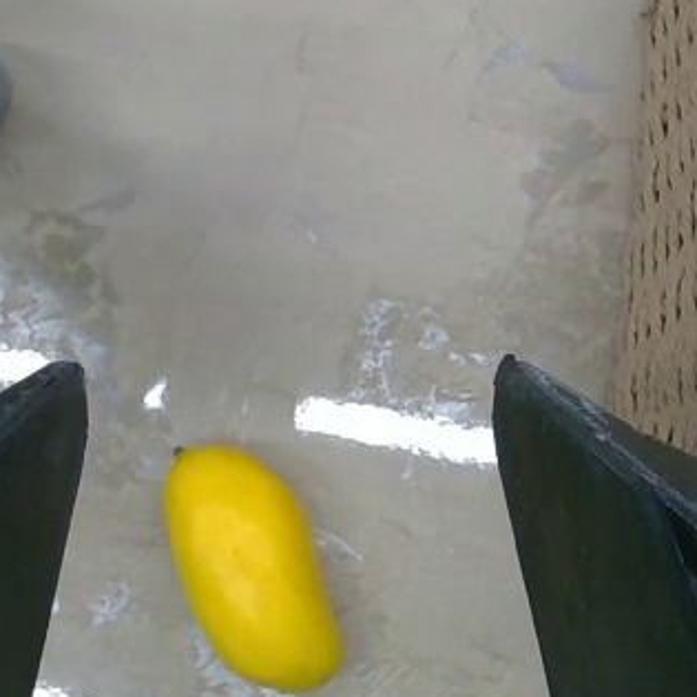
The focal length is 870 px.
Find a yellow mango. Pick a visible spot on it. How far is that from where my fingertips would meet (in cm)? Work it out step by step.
Where the fingertips would meet: pixel (285, 379), depth ≈ 14.9 cm
Yellow mango: pixel (240, 527), depth ≈ 39.1 cm
Forward = object depth - fingertip depth = 39.1 - 14.9 = 24.2 cm
Right of the fingertips ≈ -2.3 cm
Down from the fingertips ≈ 9.6 cm
Straight-line distance = √(forward² + right² + down²) = √(24.2² + (-2.3)² + 9.6²) = 26.1 cm
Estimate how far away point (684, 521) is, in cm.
7.9
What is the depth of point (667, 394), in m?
0.360
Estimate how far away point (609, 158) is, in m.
0.487
